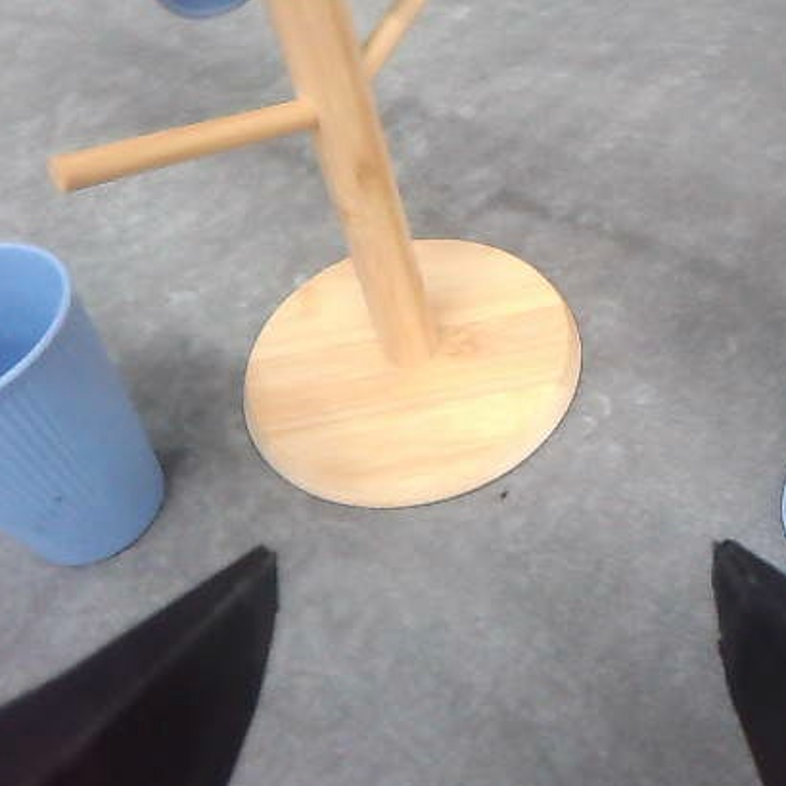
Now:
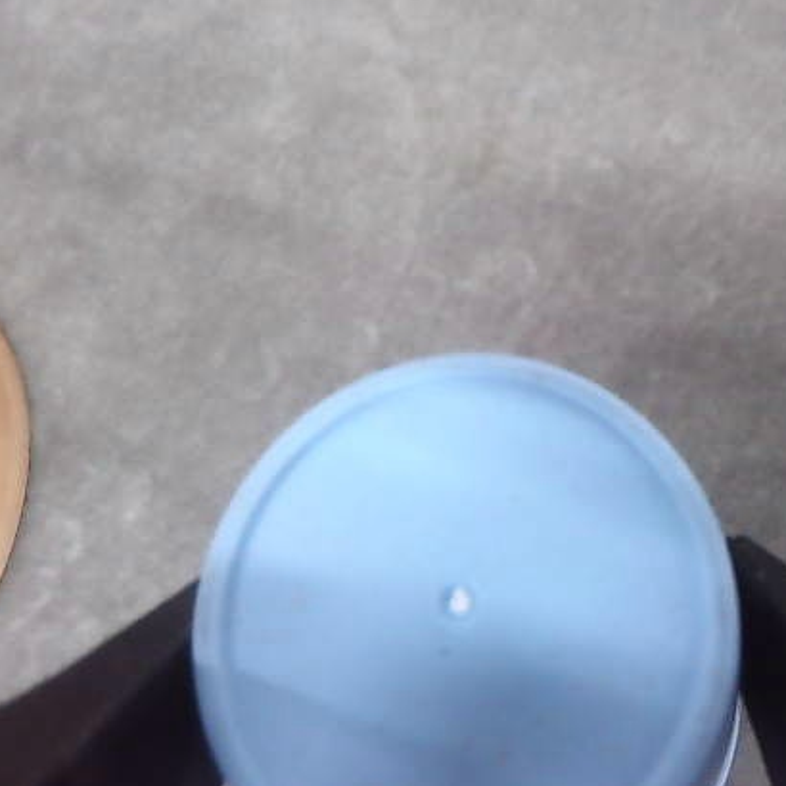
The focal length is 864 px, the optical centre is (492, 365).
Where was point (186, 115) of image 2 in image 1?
[680, 217]
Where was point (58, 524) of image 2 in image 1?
[596, 397]
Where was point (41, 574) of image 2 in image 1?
[585, 420]
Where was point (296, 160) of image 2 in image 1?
[749, 249]
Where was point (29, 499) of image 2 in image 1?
[578, 383]
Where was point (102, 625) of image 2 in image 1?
[625, 449]
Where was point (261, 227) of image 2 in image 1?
[727, 277]
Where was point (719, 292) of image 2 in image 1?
out of view
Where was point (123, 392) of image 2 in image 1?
[637, 342]
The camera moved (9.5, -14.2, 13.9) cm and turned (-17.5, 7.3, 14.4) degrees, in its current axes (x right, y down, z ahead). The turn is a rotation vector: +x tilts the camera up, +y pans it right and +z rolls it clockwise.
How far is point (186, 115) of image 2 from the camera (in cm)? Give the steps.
In image 1: (680, 217)
Lens distortion: small
With the camera's turn undone = (680, 217) rotated by (17.5, -7.3, -14.4) degrees = (500, -106)
Shift in x = 500 − 186 = 314 px
Pixels from centre = 500 − 492 = 8 px
Depth = (focal length × move right − pixels from centre × move ahead) / shift = (864 × 9.5 − 8 × 13.9) / 314 = (8208 − 111.2) / 314 = 8096.8 / 314 = 25.8 cm
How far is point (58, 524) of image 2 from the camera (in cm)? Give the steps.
In image 1: (596, 397)
Lens distortion: small
With the camera's turn undone = (596, 397) rotated by (17.5, -7.3, -14.4) degrees = (458, 116)
Shift in y = 116 − 524 = -408 px
Pixels from centre = 116 − 365 = -249 px
Depth = (focal length × move down − pixels from centre × move ahead) / shift = (864 × (-14.2) − (-249) × 13.9) / (-408) = (-12268.8 − (-3461.1)) / (-408) = -8807.7 / (-408) = 21.6 cm
